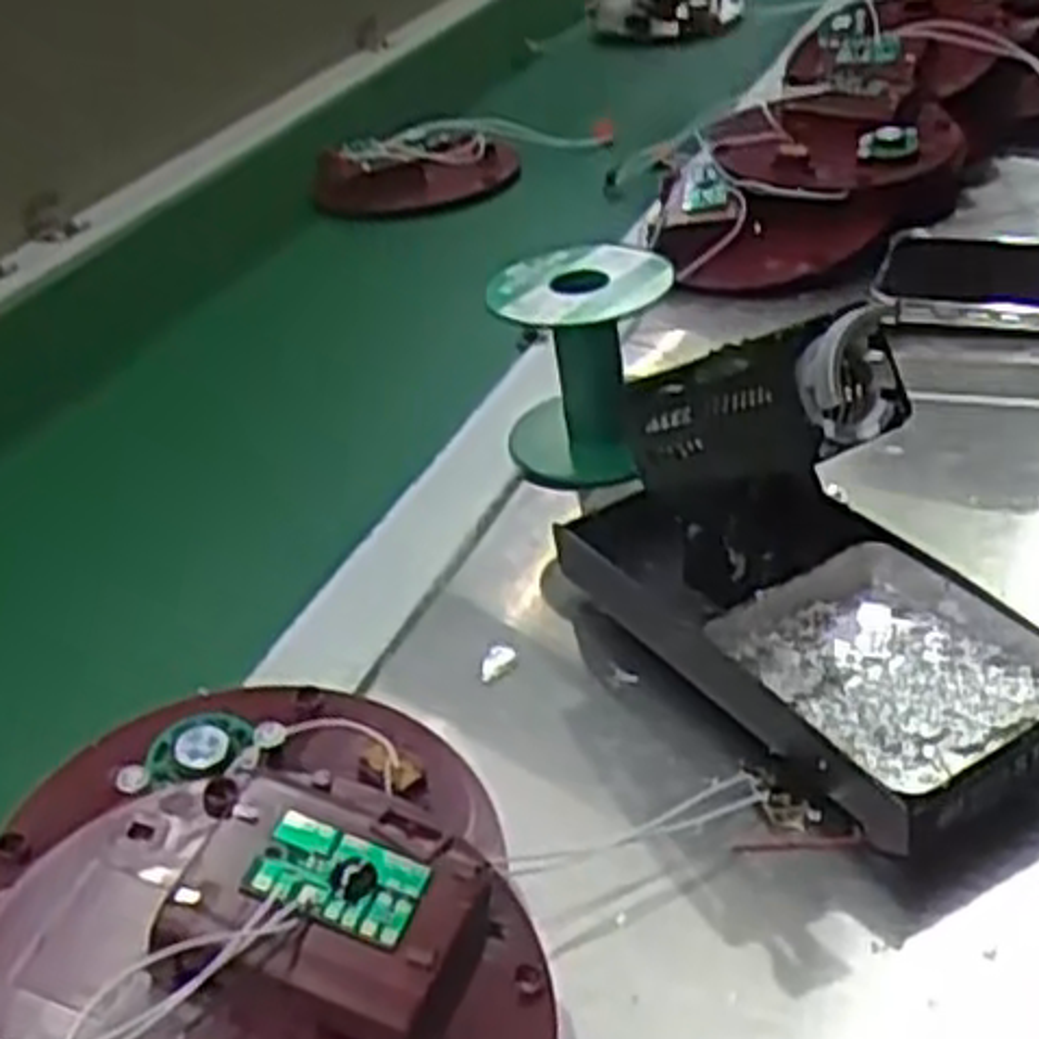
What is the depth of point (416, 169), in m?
0.823
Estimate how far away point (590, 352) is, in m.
0.501
